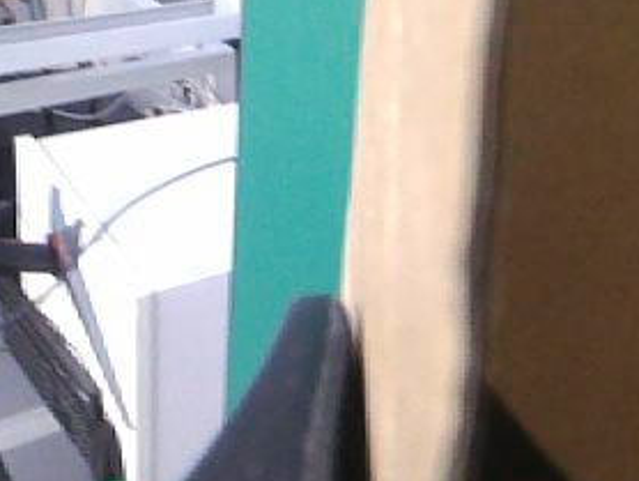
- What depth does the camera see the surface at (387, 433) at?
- 3.8 inches.
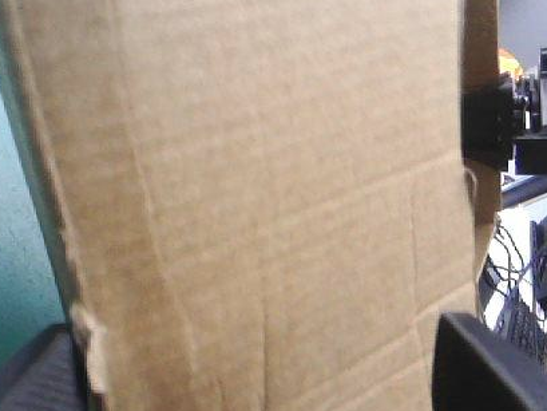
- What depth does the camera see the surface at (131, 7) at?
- 4.2 inches.
